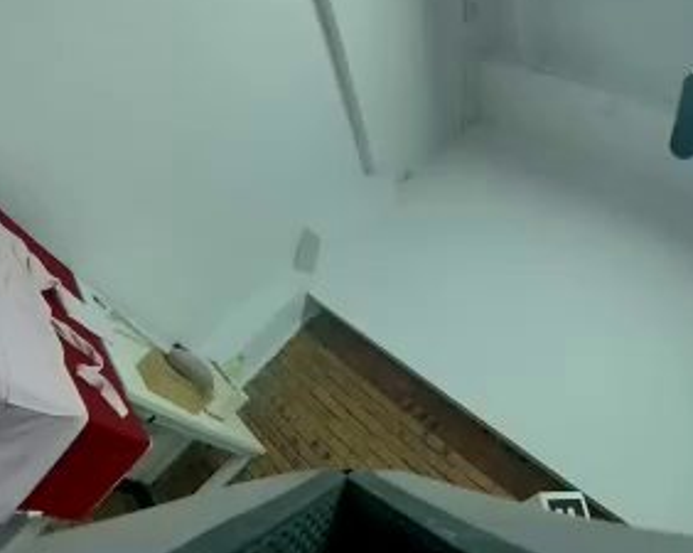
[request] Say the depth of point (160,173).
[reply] It's roughly 122.5 centimeters from the lens.
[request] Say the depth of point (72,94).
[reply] It's roughly 89.3 centimeters from the lens.
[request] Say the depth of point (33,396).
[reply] It's roughly 44.7 centimeters from the lens.
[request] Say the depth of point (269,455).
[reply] It's roughly 158.6 centimeters from the lens.
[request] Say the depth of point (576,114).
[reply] It's roughly 185.4 centimeters from the lens.
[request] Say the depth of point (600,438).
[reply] It's roughly 120.0 centimeters from the lens.
